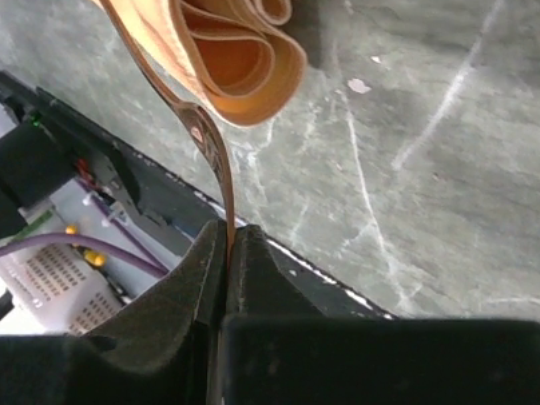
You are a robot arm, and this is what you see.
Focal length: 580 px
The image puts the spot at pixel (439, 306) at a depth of 24cm.
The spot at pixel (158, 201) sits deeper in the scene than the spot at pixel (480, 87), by 28cm.
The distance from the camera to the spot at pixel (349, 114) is 19cm.
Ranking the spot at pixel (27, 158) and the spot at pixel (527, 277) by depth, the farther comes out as the spot at pixel (27, 158).
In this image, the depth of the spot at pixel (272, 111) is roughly 19cm.
